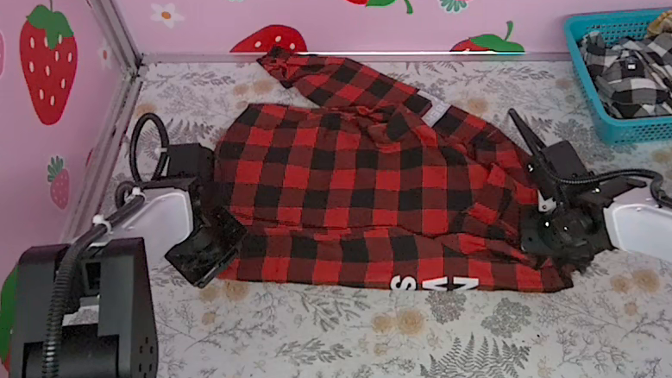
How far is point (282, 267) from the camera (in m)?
0.946
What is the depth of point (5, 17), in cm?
85.0
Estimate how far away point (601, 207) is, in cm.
68.0
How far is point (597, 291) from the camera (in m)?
0.931
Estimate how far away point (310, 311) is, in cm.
91.5
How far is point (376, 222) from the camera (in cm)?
98.8
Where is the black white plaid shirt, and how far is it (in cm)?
(651, 75), 107.6 cm
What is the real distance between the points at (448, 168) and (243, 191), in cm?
33.8
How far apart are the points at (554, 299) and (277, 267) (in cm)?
41.3
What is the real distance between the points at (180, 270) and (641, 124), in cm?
74.7
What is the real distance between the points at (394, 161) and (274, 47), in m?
0.369
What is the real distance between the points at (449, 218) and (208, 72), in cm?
56.0
